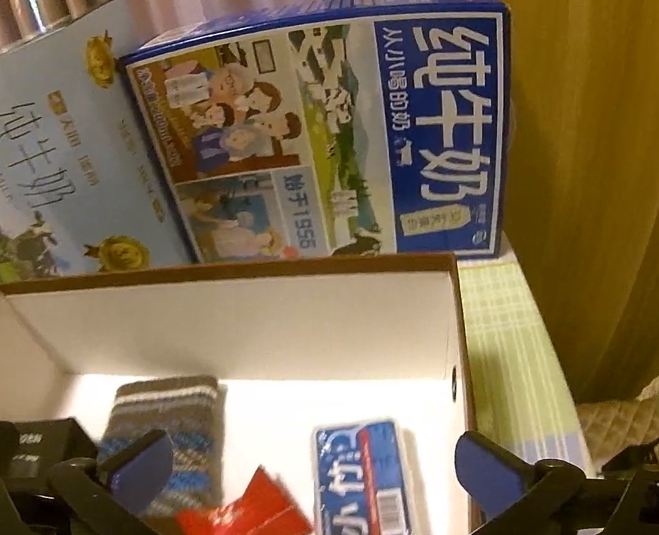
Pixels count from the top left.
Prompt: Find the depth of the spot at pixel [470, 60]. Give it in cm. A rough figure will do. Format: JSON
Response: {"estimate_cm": 30}

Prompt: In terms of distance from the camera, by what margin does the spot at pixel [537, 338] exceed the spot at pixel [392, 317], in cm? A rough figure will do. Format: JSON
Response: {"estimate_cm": 6}

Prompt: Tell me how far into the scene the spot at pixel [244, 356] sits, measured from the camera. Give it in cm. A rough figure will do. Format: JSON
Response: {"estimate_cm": 32}

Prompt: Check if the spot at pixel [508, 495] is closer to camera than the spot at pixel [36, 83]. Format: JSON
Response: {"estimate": true}

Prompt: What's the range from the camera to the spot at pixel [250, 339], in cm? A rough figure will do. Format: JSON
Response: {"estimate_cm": 31}

